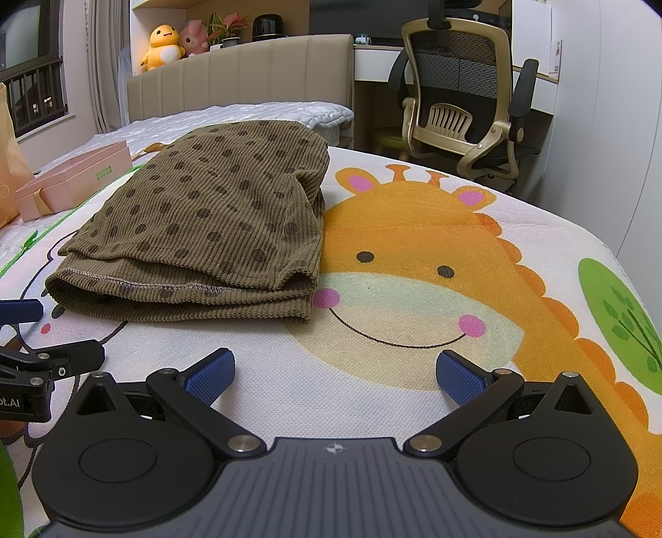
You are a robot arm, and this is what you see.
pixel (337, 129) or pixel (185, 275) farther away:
Pixel (337, 129)
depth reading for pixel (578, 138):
81.1 centimetres
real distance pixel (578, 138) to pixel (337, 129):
95.4 centimetres
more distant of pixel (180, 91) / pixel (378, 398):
Pixel (180, 91)
